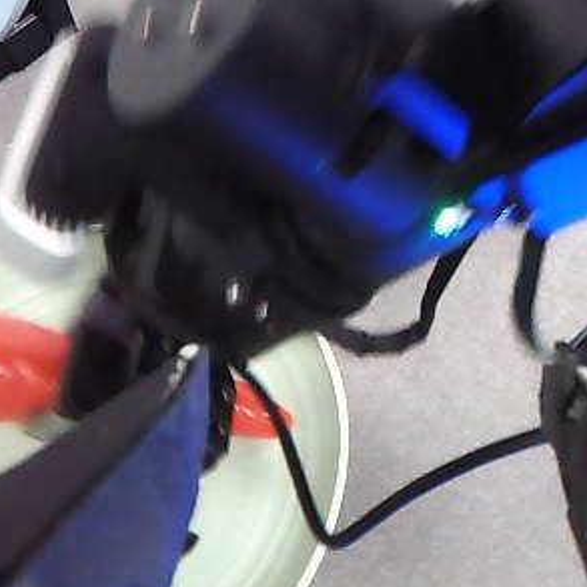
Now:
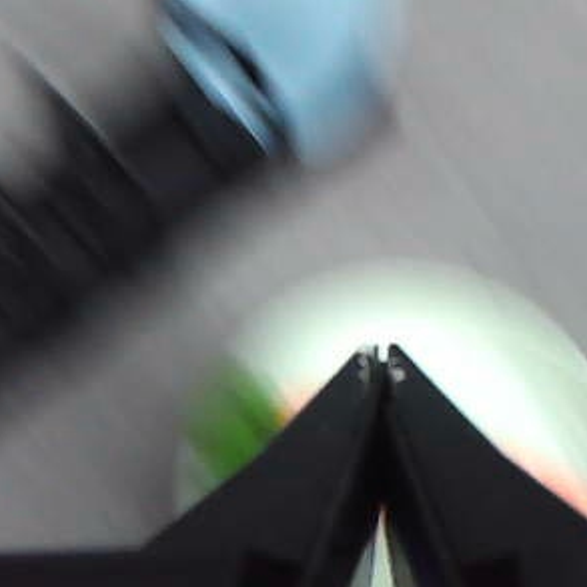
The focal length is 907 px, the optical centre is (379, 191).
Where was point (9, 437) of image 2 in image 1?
out of view
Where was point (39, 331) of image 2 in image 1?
out of view
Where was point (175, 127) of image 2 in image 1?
out of view
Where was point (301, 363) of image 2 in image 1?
out of view
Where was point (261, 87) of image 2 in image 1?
out of view
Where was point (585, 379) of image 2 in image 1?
hidden
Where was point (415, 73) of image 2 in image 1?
out of view
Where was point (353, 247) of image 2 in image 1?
hidden
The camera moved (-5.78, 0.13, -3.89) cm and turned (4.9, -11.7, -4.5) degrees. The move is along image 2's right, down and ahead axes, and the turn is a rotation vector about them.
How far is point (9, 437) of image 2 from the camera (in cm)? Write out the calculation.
In image 1: out of view, so can't triangulate
Depth by eye ≈ 47.1 cm
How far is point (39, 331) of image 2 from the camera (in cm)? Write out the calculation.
In image 1: out of view, so can't triangulate
Depth by eye ≈ 48.5 cm
